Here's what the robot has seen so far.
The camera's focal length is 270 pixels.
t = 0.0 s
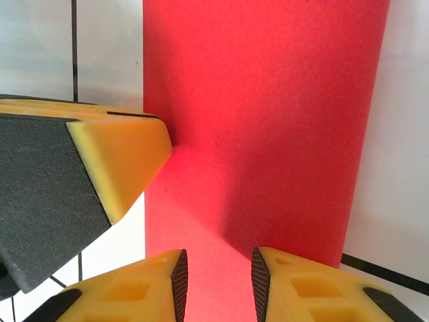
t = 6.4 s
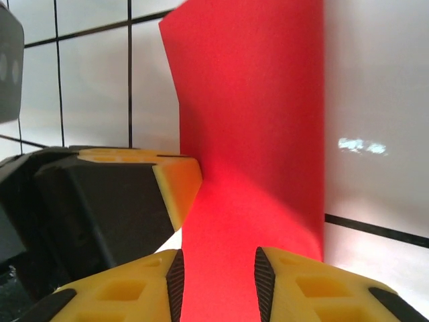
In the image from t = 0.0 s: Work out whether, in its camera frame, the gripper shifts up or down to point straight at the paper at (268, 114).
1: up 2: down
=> 1: up
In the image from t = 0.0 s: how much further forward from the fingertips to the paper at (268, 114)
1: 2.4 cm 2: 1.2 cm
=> 1: 2.4 cm
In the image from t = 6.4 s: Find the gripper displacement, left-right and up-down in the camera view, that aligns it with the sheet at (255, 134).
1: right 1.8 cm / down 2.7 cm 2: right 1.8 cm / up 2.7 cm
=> 2: right 1.8 cm / up 2.7 cm
